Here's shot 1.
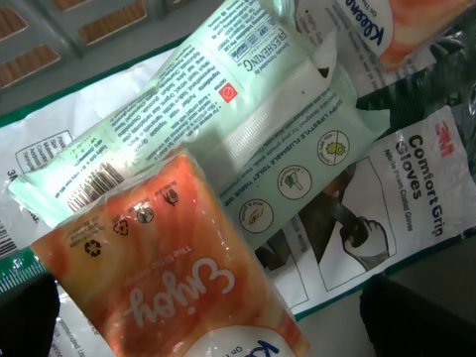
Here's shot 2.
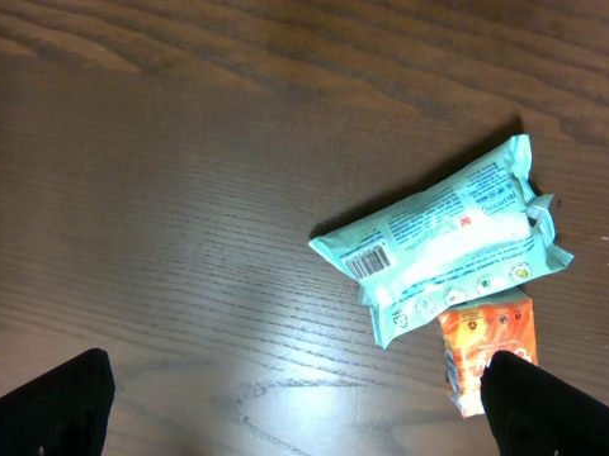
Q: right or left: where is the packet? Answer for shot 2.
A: right
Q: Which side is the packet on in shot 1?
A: left
